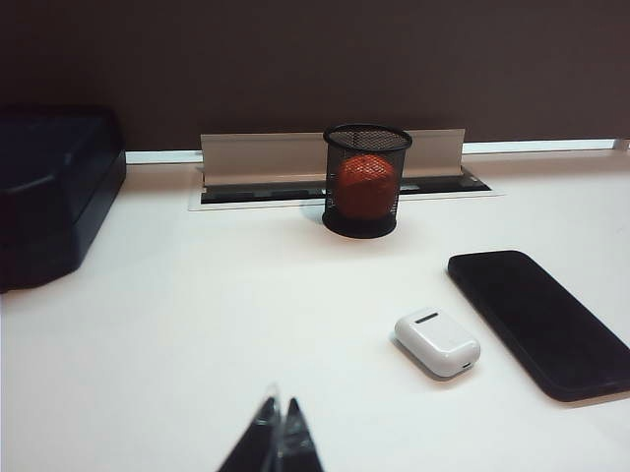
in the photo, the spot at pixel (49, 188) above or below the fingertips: above
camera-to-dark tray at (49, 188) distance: 0.354 meters
